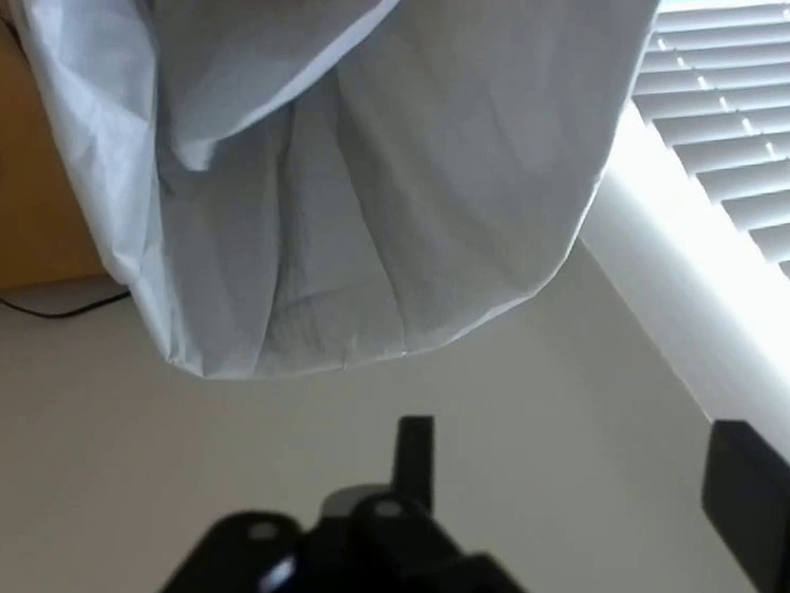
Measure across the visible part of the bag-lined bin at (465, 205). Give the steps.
Actual size ≈ 21.7 cm
Edges: (73, 187), (599, 187)
Size in pixels = 599 − 73 = 526 px
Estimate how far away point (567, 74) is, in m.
0.34
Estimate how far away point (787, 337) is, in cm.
66.3
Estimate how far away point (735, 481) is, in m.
0.15
